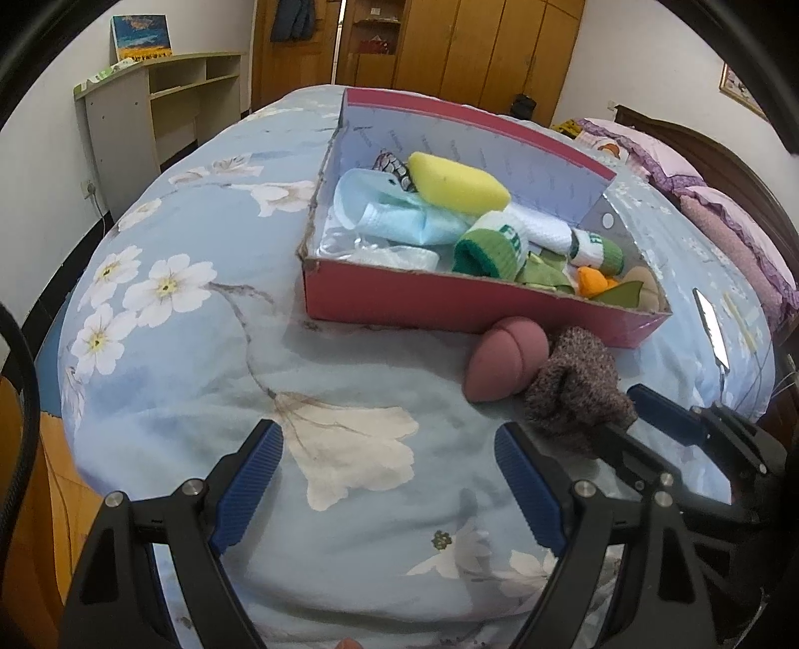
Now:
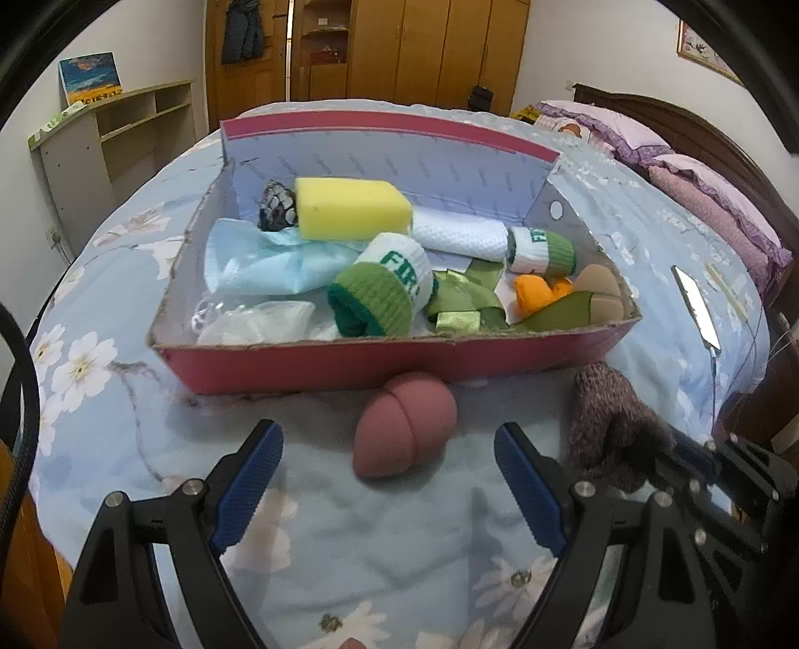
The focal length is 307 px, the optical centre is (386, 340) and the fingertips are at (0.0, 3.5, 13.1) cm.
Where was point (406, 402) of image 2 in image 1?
[518, 336]
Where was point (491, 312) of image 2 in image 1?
[564, 289]
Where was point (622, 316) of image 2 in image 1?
[658, 310]
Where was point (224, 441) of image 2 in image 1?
[347, 362]
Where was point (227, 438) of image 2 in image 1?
[350, 360]
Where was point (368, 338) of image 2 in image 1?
[503, 281]
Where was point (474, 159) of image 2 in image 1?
[548, 166]
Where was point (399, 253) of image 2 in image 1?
[511, 227]
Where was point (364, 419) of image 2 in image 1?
[480, 350]
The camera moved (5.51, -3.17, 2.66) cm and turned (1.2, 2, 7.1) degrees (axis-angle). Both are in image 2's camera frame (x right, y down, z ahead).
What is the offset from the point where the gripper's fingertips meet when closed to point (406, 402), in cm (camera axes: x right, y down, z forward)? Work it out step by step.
Match in image 1: (518, 336)
Lens distortion: too large to triangulate
Depth by eye: about 12.0 cm
Right of the camera = (x - centre x) * depth / focal length = (406 - 386) * 12.0 / 307 = 0.8 cm
Down from the camera = (y - centre y) * depth / focal length = (402 - 340) * 12.0 / 307 = 2.4 cm
Offset = (right, down, depth) - fingertips = (0.8, 2.4, 12.0) - (0.0, 3.5, 13.1) = (0.8, -1.1, -1.1) cm
If I closed now, would that point be between the fingertips? maybe
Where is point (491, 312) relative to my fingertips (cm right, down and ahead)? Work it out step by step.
Match in image 1: (564, 289)
Lens distortion: too large to triangulate
Depth by eye: about 17.1 cm
Right of the camera: about 6.1 cm
Down from the camera: about -1.6 cm
Offset = (right, down, depth) - fingertips = (6.1, -1.6, 17.1) - (0.0, 3.5, 13.1) = (6.1, -5.1, 4.0) cm
If I closed now, would that point be between the fingertips? no
